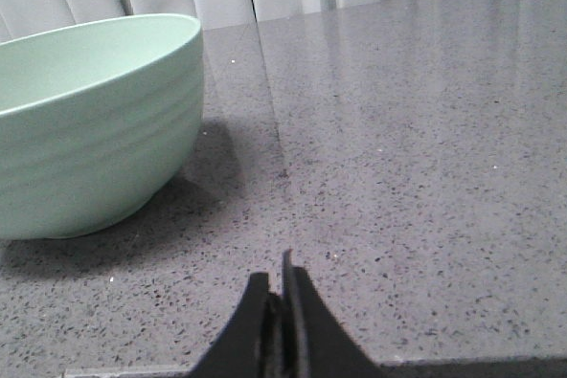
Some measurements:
Expressed in the hand's own frame, the displacement to the bowl located at 85,111 is 3.3 inches to the left, 1.0 inches up and 4.2 inches forward.
